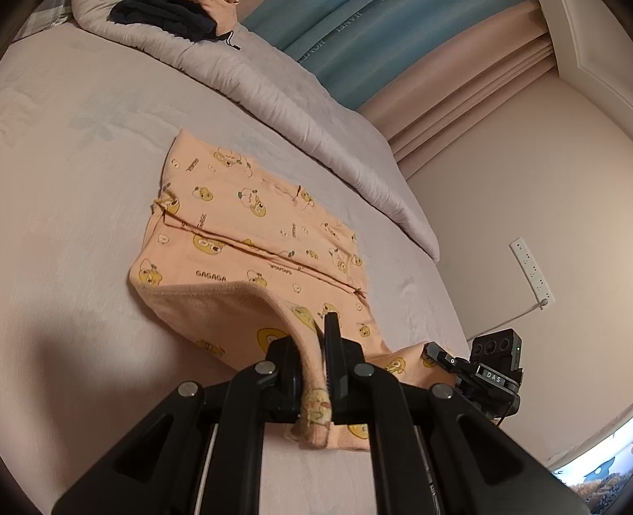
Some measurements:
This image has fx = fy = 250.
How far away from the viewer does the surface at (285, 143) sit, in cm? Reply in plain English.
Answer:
The range from the camera to the surface at (285, 143) is 50.0 cm.
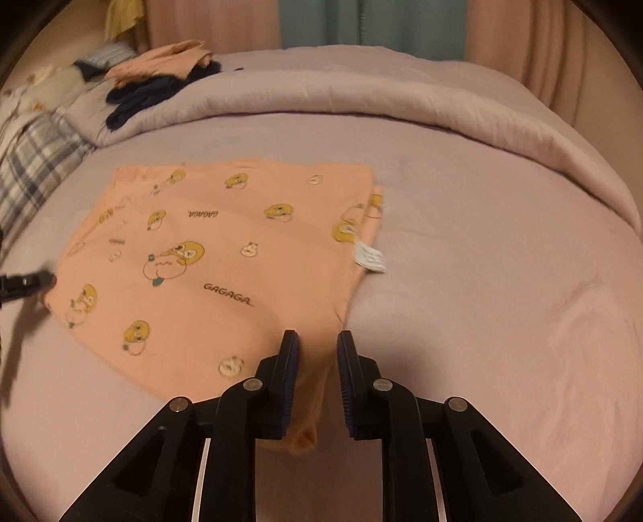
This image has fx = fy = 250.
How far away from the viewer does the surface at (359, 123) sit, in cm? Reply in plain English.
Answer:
The range from the camera to the surface at (359, 123) is 27.2 cm.
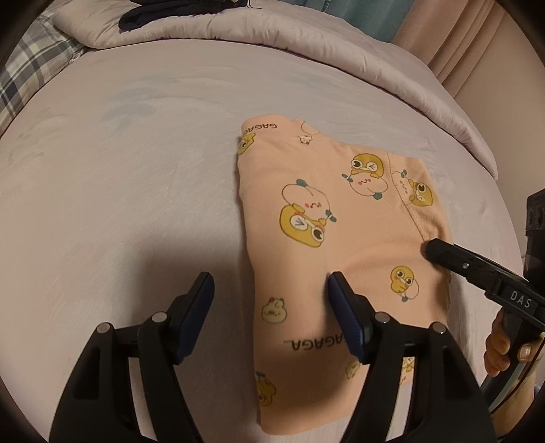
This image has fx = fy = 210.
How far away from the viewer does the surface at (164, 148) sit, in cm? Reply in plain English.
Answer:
The range from the camera to the surface at (164, 148) is 15.1 cm.
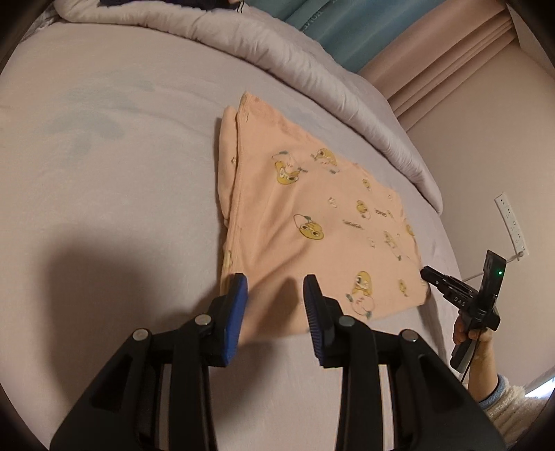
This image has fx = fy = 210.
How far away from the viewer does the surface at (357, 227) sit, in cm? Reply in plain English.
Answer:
The range from the camera to the surface at (357, 227) is 21.6 cm.
